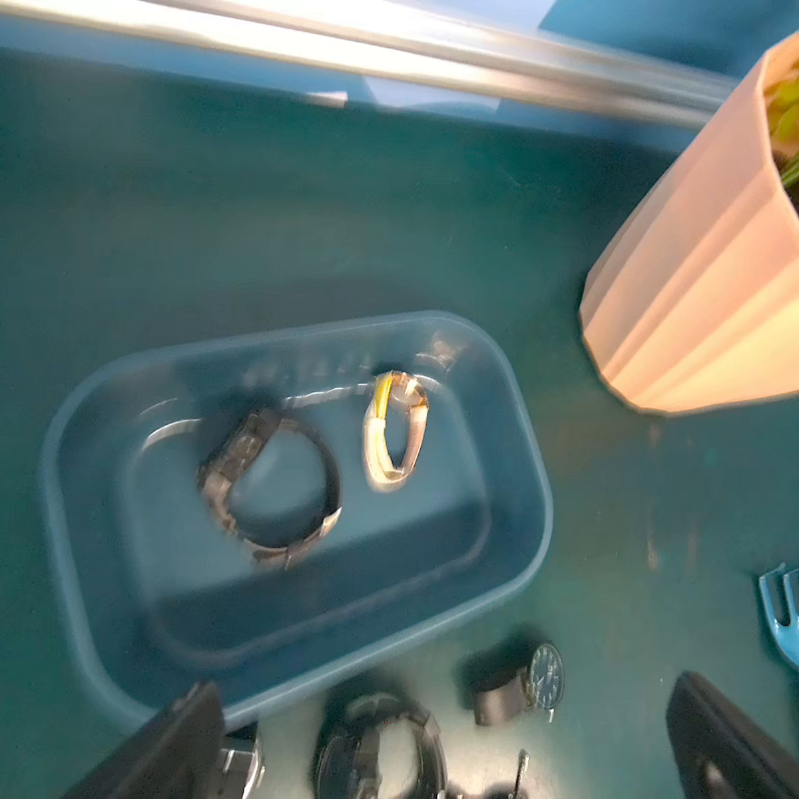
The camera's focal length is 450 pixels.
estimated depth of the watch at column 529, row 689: 28.7 centimeters
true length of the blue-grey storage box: 23.8 centimeters
